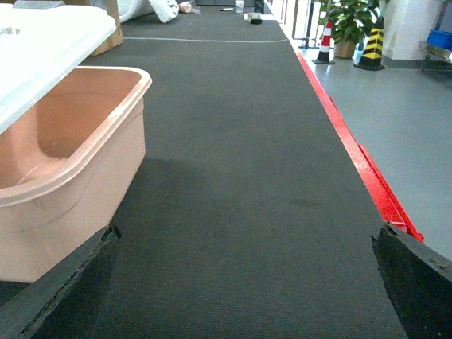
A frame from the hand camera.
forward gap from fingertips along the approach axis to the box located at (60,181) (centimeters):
13
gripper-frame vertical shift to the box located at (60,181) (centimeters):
down 7
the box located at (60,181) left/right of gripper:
left
